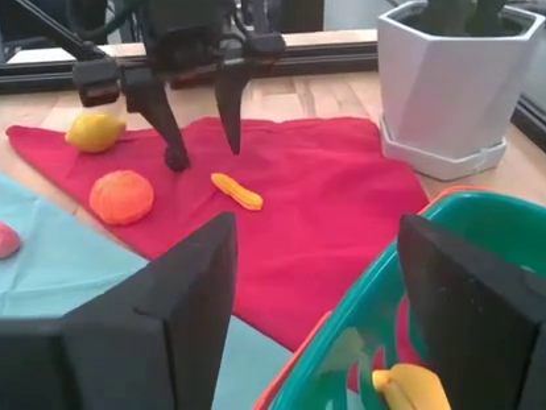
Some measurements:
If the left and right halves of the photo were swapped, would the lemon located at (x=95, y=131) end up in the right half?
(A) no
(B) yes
B
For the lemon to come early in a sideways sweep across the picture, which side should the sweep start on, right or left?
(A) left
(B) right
A
